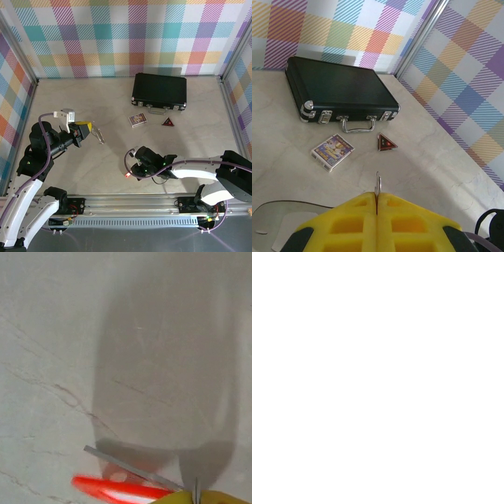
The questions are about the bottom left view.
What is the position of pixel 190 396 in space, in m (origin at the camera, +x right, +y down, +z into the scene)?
(0.021, 0.006, 0.119)

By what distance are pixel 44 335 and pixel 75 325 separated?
14 mm

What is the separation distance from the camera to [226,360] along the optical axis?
114mm

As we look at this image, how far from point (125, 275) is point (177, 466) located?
6.9 centimetres

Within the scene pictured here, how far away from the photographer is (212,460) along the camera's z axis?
114 millimetres

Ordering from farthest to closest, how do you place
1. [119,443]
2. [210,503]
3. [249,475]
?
[119,443] > [249,475] > [210,503]

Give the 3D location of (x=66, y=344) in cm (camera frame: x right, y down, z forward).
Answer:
(-2.2, -1.3, 14.4)

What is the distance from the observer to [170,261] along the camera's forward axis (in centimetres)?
12.6

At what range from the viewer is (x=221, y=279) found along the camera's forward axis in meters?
0.12

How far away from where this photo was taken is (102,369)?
0.445ft

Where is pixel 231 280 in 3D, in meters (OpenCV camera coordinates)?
(0.034, -0.032, 0.115)

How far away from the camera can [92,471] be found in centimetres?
13.5

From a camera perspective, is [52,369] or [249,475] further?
[52,369]

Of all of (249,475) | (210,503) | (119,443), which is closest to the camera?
(210,503)

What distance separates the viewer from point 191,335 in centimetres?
12.0

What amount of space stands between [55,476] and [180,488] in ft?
0.16

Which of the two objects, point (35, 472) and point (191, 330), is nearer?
point (191, 330)

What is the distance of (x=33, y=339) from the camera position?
152mm

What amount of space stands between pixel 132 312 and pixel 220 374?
0.129ft

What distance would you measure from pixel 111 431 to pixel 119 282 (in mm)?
54

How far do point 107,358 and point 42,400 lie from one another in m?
0.03

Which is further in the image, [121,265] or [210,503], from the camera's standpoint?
[121,265]

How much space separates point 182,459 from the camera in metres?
0.12
